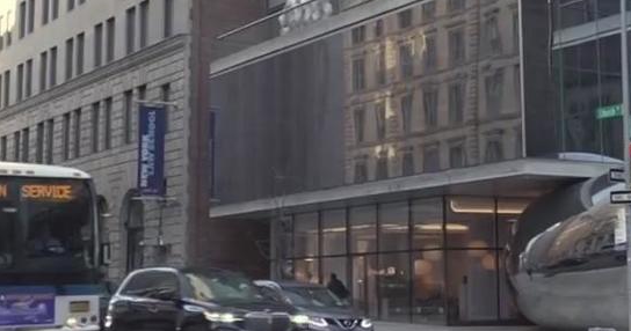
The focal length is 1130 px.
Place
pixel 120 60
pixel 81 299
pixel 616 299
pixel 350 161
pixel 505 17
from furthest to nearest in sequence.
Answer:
1. pixel 120 60
2. pixel 350 161
3. pixel 505 17
4. pixel 616 299
5. pixel 81 299

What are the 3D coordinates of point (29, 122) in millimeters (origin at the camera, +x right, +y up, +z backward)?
(-15837, 2478, -65559)

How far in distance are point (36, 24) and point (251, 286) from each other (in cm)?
4844

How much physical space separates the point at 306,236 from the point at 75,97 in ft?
71.8

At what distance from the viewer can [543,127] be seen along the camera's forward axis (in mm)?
30873

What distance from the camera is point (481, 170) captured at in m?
31.6

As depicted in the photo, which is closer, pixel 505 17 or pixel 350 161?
pixel 505 17

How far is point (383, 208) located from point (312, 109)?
4597mm

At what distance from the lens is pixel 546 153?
30847mm

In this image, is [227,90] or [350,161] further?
[227,90]

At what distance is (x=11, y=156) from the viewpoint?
2655 inches

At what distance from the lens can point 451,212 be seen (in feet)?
115

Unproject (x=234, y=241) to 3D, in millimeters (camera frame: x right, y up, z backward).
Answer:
(-3331, -3175, -48477)

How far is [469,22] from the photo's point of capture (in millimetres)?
32577

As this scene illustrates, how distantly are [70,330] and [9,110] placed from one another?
171ft

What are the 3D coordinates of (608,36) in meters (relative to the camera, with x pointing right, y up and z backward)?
(8.47, 3.74, -32.01)

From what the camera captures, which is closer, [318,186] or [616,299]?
[616,299]

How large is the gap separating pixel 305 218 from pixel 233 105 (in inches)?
243

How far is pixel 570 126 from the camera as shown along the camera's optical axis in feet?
103

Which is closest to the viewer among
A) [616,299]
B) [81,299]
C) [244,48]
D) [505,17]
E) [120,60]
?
[81,299]

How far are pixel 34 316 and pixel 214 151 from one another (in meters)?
29.0

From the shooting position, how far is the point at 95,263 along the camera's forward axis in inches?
745

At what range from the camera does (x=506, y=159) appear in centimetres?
3096
